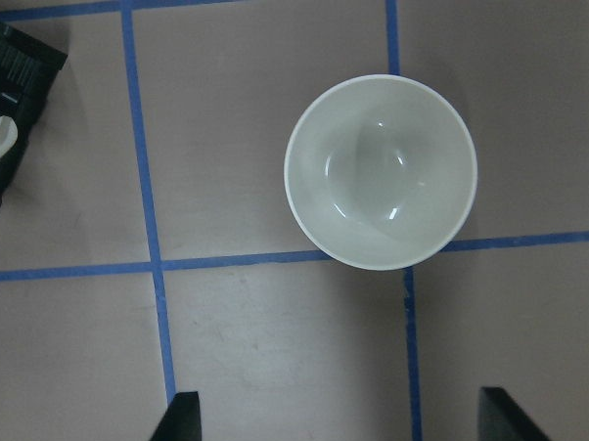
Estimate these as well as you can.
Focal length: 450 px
* **the bowl at 380,170 approach depth from the gripper tips:** 10.9 in.
* **lateral gap from the jaws to the bowl at 380,170:** Right 2.3 in.
